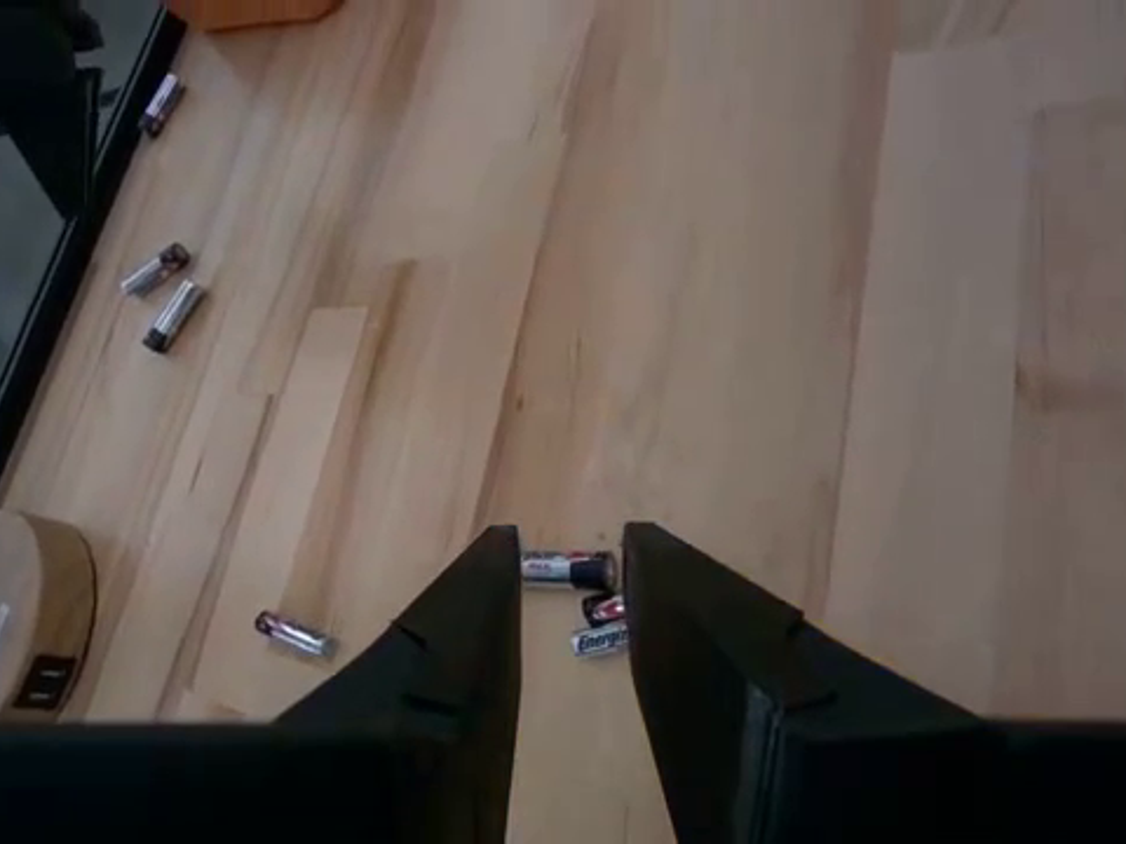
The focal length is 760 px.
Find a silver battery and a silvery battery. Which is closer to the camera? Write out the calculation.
Silver battery: pixel (186, 301), depth ≈ 46.3 cm
Silvery battery: pixel (604, 641), depth ≈ 26.6 cm
Depths: 26.6 < 46.3
Closer to the camera: silvery battery
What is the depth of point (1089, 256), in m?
0.236
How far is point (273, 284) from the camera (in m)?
0.438
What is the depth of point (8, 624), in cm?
40.0
